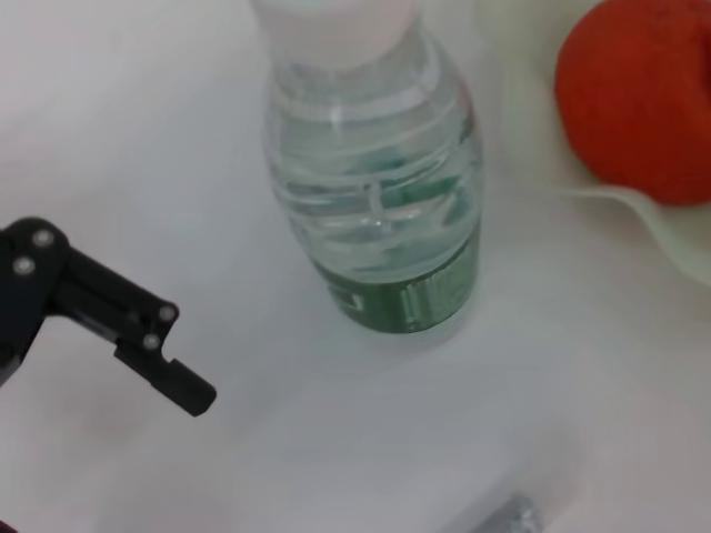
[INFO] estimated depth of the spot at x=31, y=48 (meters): 0.357
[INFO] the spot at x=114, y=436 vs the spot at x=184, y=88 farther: spot at x=184, y=88
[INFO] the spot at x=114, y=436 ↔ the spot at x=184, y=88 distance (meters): 0.168
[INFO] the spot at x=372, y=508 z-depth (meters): 0.246
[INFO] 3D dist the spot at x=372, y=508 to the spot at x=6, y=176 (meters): 0.233
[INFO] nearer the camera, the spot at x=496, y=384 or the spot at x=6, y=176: spot at x=496, y=384
